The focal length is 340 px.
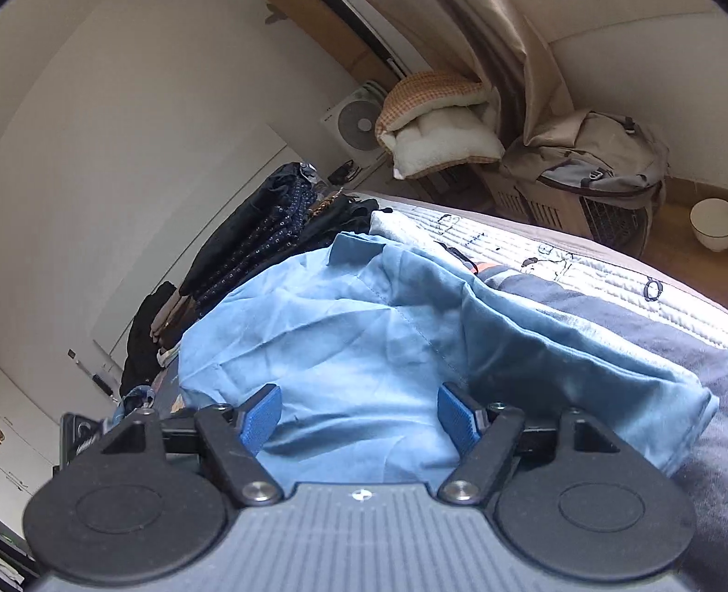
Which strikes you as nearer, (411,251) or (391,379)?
(391,379)

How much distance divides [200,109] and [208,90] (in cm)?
12.0

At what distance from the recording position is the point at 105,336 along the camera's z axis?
68.20 inches

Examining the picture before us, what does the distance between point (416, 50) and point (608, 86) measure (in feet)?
2.929

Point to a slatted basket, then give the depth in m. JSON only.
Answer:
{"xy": [571, 210], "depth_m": 0.658}

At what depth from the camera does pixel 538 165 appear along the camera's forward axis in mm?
711

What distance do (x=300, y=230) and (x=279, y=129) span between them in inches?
56.34

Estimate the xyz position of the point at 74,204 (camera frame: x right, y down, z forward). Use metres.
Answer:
(-1.738, -0.573, 1.481)

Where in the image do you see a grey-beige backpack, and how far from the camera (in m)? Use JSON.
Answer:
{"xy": [595, 153], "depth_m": 0.592}

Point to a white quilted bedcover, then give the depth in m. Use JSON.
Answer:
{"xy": [571, 260], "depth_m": 0.300}

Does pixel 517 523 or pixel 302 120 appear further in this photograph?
pixel 302 120

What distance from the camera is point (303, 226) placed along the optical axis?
518 millimetres

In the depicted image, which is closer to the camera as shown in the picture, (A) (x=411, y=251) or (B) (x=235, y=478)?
(B) (x=235, y=478)

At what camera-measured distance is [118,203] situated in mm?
1561

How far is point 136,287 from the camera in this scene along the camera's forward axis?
169.6 centimetres

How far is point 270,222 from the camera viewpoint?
48.7 centimetres

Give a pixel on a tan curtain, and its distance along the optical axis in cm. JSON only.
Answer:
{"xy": [502, 57], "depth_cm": 71.0}

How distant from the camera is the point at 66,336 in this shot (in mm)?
1717

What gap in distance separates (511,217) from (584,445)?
1009 mm

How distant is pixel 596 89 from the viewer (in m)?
0.630

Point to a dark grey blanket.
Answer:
(664,339)

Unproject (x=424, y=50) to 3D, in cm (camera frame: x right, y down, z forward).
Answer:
(23.8, -96.6, 109.4)

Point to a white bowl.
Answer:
(713, 224)
